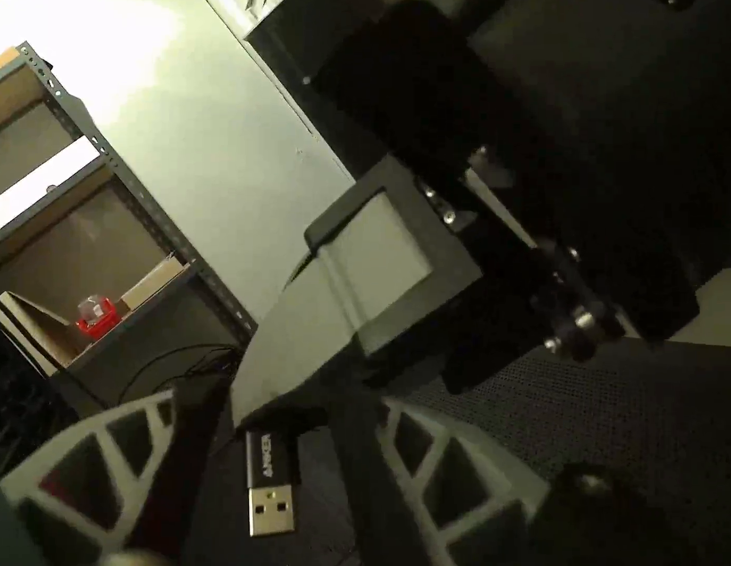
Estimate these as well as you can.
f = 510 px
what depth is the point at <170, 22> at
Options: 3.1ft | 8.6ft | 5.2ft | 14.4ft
5.2ft

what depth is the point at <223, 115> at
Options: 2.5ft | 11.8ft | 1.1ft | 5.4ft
5.4ft

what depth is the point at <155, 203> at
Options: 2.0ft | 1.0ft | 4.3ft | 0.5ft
4.3ft

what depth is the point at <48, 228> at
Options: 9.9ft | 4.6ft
4.6ft

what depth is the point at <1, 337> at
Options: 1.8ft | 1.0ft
1.8ft

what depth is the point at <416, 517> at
0.3ft

